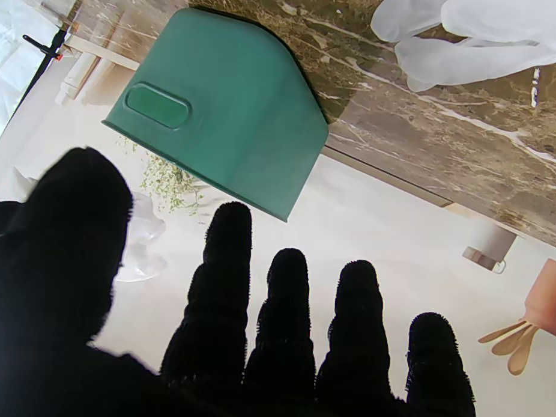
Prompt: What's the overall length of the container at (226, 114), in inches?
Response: 9.5 inches

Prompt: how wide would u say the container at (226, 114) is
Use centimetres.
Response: 14.7 centimetres

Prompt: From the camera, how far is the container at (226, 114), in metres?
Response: 0.286 metres

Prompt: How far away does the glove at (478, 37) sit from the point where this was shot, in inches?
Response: 6.5 inches

